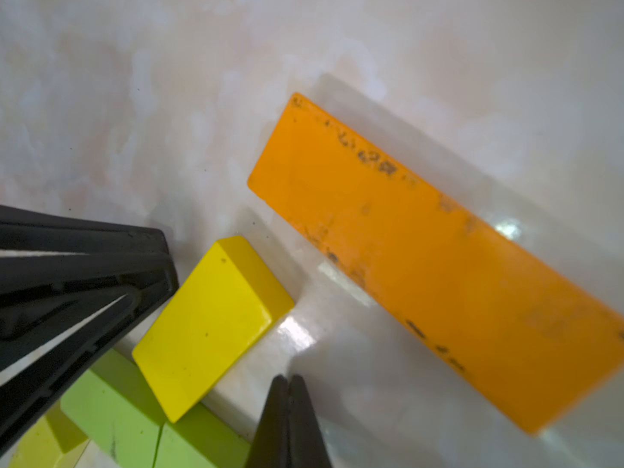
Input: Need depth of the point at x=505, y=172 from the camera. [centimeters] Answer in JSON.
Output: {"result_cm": 7.4}
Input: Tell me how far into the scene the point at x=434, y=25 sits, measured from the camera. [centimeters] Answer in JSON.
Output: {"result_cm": 7.8}
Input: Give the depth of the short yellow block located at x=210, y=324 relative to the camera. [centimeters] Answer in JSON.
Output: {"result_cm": 9.0}
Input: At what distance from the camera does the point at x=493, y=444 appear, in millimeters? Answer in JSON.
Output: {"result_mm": 78}
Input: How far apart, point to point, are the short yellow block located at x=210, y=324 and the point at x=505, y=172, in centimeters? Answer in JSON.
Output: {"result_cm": 9.1}
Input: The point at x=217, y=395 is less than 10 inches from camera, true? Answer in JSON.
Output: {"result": true}
